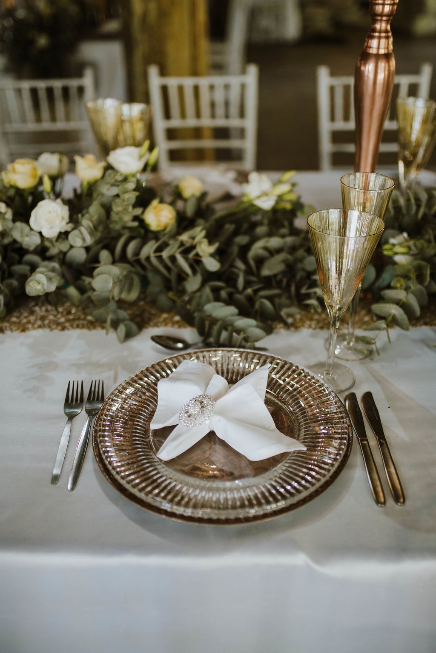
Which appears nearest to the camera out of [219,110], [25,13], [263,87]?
[219,110]

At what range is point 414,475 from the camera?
596mm

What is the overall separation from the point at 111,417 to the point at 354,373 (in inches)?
14.6

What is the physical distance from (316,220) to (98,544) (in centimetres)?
46

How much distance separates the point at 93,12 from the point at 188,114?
2831 millimetres

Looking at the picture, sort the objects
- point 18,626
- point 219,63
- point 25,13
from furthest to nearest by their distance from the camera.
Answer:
1. point 219,63
2. point 25,13
3. point 18,626

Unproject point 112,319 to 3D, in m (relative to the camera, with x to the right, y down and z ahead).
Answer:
(-0.18, -0.01, 0.88)

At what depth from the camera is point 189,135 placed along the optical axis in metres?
3.02

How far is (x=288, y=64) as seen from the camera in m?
7.18

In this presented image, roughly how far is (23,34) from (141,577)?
12.9 feet

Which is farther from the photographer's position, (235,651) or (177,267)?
(177,267)

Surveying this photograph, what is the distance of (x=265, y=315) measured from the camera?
89 cm

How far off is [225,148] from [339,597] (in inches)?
176

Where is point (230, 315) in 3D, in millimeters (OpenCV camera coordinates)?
(20, -18, 841)

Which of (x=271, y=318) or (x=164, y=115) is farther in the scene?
(x=164, y=115)

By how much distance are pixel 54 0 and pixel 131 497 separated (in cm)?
445

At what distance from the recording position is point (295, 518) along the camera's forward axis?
21.3 inches

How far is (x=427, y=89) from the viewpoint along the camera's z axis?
1989mm

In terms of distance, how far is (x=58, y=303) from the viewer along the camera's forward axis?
0.94m

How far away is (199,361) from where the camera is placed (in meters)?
0.73

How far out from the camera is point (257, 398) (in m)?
0.62

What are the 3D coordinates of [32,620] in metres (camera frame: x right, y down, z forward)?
(-0.20, 0.32, 0.56)

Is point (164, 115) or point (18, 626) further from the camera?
point (164, 115)
